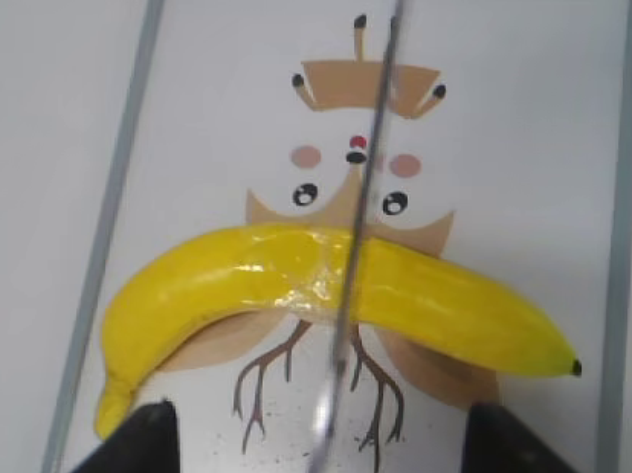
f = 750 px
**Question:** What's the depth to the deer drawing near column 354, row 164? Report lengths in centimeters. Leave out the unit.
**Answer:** 33

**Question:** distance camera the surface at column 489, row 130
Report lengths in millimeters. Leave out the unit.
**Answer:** 331

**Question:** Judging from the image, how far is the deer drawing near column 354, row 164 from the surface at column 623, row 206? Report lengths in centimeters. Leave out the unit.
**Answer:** 11

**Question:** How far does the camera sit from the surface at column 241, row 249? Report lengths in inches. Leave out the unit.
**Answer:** 12

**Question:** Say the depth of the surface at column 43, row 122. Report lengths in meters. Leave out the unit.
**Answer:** 0.37

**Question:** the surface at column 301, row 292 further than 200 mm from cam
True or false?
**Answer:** True.

